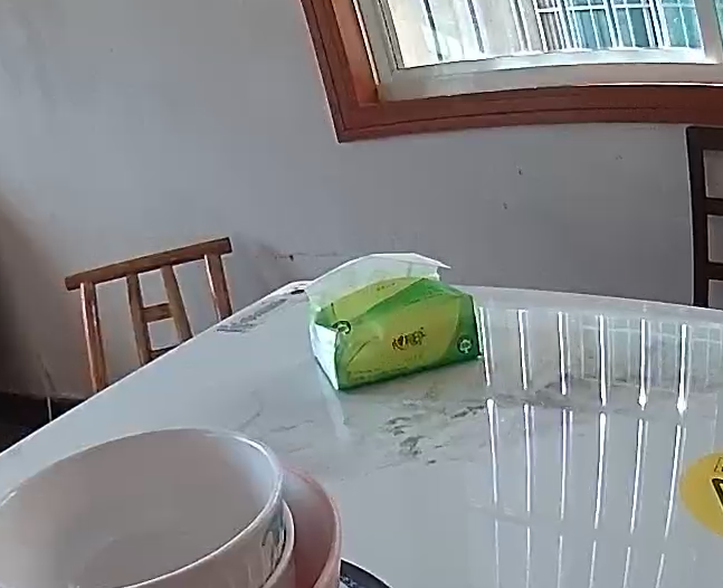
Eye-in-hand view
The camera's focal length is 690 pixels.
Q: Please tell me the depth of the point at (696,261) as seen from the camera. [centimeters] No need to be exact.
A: 113cm.
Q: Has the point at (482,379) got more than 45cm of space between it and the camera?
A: Yes.
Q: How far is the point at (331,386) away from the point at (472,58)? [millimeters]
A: 1078mm.
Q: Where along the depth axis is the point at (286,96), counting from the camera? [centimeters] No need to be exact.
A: 147cm.
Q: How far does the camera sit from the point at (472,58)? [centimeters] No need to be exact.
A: 145cm.
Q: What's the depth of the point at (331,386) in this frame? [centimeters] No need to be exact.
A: 61cm.
